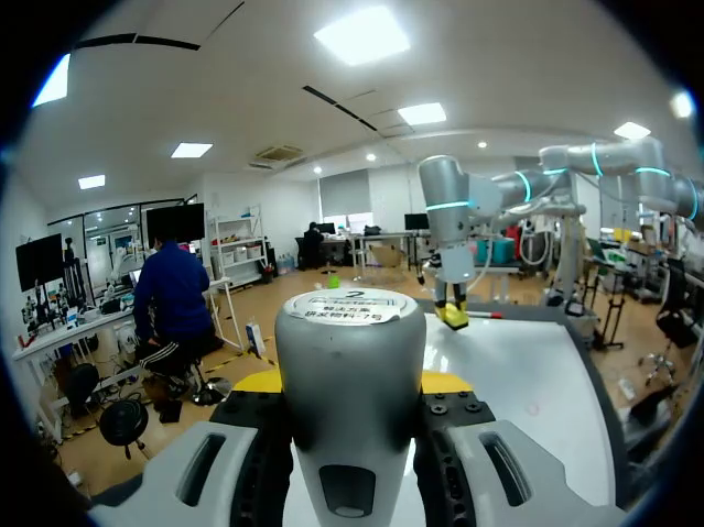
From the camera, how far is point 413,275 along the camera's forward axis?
174.69 inches

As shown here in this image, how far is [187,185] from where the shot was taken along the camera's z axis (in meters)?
4.305

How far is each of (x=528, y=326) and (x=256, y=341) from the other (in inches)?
81.18

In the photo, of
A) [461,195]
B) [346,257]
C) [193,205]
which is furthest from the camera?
[346,257]

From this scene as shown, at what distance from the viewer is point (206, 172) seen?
3.937 meters

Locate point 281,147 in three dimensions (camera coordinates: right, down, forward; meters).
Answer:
(-1.270, -2.083, 3.693)

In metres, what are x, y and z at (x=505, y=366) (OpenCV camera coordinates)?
(0.329, 0.221, 0.386)

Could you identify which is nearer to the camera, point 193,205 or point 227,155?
point 193,205

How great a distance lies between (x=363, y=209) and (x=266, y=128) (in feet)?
10.887

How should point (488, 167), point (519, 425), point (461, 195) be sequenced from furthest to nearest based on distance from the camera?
point (488, 167), point (461, 195), point (519, 425)

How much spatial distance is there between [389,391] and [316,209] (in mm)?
6367

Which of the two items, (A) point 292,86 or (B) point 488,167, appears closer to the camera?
(A) point 292,86

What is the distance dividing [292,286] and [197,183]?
10.369ft

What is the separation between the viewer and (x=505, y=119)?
2.476 metres

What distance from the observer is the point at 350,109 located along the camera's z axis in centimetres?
259.9

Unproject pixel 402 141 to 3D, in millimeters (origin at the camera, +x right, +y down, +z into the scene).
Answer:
(900, -2218, 3735)

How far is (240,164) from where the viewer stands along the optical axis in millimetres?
4071

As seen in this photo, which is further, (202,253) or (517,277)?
(202,253)

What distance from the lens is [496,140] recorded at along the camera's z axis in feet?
10.506

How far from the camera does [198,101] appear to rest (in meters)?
1.644

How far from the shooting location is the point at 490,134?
300.3 cm

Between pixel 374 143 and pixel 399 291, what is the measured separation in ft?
8.737

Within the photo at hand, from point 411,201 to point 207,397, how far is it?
5185 millimetres
